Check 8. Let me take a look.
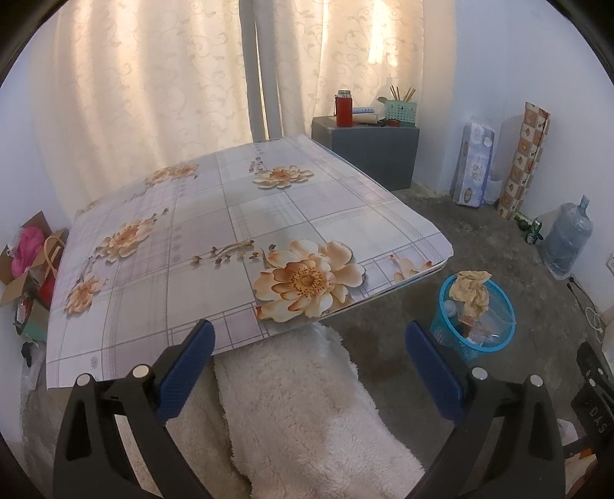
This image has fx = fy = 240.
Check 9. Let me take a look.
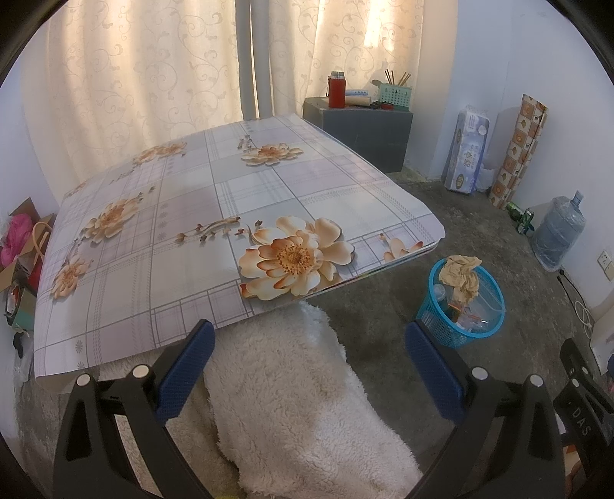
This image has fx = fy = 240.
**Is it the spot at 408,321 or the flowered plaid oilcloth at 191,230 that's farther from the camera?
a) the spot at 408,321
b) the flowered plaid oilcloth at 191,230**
a) the spot at 408,321

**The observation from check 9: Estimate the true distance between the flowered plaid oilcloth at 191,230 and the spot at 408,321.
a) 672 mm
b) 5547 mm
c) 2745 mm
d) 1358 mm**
a) 672 mm

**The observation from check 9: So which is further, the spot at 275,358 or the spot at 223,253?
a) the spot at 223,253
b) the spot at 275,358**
a) the spot at 223,253

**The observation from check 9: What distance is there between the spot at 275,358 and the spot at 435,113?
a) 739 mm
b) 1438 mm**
b) 1438 mm

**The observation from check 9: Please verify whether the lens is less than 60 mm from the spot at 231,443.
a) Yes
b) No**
b) No

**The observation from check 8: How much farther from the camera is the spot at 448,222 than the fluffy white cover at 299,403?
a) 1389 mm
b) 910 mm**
b) 910 mm

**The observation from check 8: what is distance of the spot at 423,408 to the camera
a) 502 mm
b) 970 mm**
a) 502 mm

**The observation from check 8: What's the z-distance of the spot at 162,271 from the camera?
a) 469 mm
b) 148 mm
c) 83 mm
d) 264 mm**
d) 264 mm

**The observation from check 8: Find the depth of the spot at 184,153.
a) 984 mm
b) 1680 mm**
a) 984 mm

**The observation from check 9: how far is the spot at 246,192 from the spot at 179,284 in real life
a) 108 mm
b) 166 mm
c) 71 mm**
b) 166 mm

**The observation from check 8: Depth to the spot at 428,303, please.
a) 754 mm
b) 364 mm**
a) 754 mm

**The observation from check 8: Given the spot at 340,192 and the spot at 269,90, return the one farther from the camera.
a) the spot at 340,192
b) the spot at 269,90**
b) the spot at 269,90

